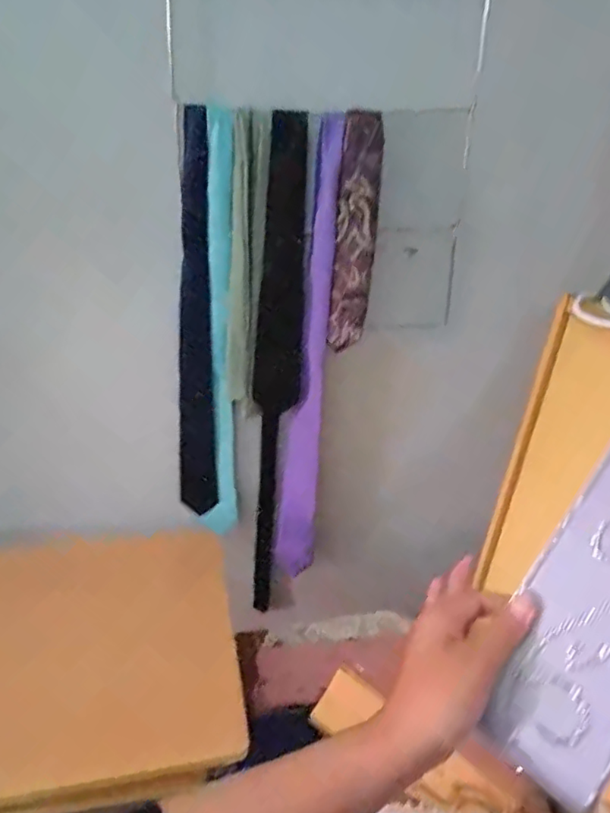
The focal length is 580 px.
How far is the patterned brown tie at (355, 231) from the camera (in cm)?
91.1
